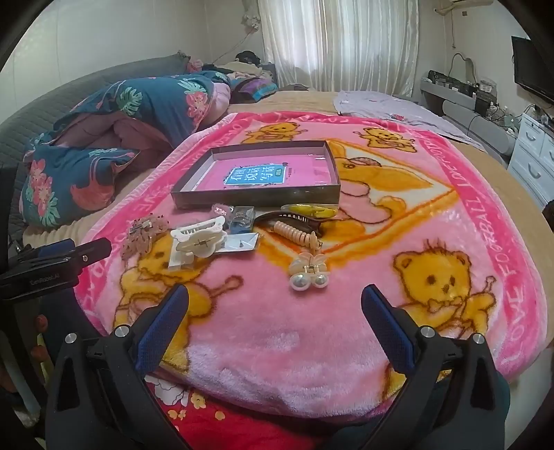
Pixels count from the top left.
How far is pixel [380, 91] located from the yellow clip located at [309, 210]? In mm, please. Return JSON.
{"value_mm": 2879}
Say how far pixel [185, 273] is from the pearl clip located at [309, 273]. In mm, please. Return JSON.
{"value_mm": 159}
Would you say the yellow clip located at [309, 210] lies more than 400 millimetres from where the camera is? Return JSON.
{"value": false}
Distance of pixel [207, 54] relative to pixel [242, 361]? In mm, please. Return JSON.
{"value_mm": 3160}
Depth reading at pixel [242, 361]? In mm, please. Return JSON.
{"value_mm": 193}
